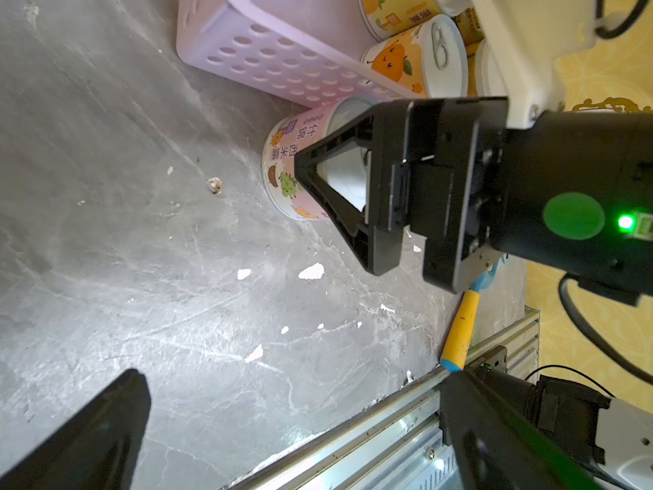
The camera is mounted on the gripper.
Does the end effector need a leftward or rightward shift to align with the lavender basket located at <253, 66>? left
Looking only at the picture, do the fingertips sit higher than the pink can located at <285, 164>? no
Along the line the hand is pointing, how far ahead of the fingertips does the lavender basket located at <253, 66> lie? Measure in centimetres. approximately 12.5 centimetres
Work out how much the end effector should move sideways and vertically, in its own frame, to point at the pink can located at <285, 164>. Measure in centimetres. left: 0.4 centimetres, up: 2.1 centimetres
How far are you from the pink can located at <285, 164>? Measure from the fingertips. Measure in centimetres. approximately 13.1 centimetres
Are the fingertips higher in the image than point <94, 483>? yes
